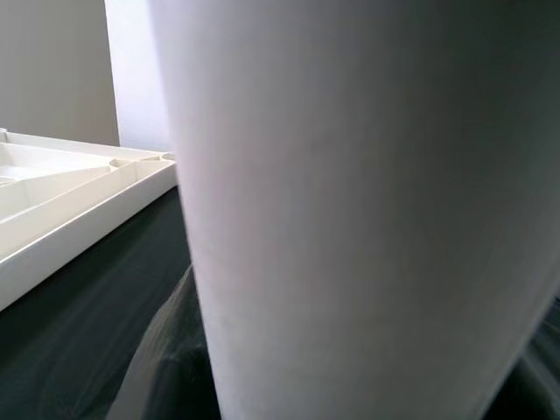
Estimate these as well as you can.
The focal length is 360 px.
Along the camera's viewing axis, the spot at (102, 339) is 0.208 meters out.
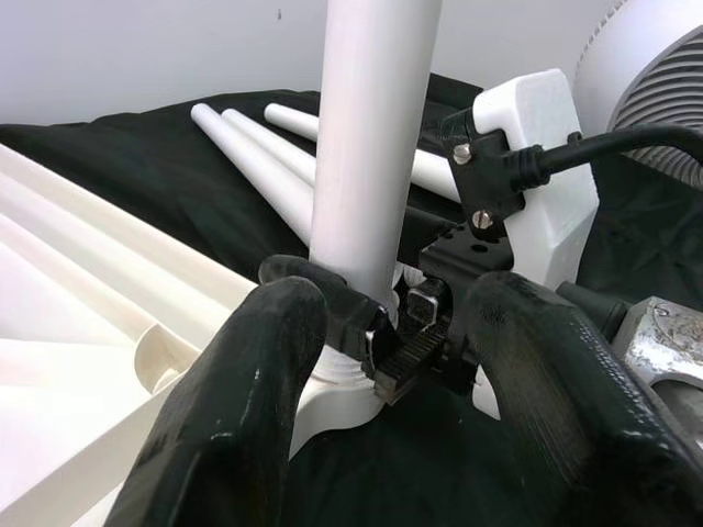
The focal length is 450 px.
Along the camera's viewing axis, the spot at (548, 363) is 0.067 meters out.
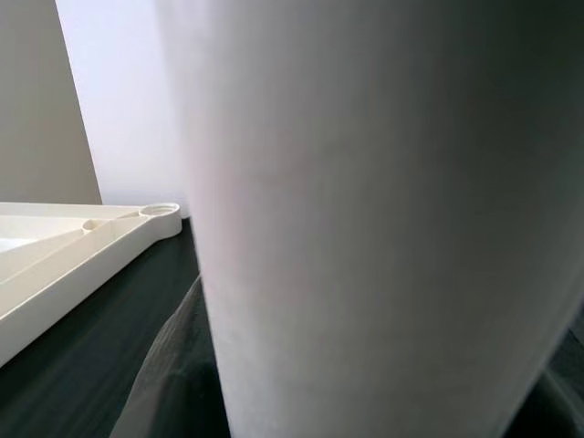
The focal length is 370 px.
Along the camera's viewing axis, the spot at (242, 175) is 0.047 meters out.
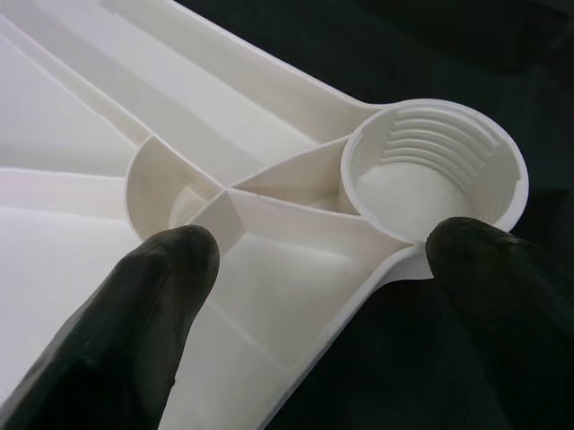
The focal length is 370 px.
Along the camera's viewing axis, the spot at (491, 265) is 0.074 meters out.
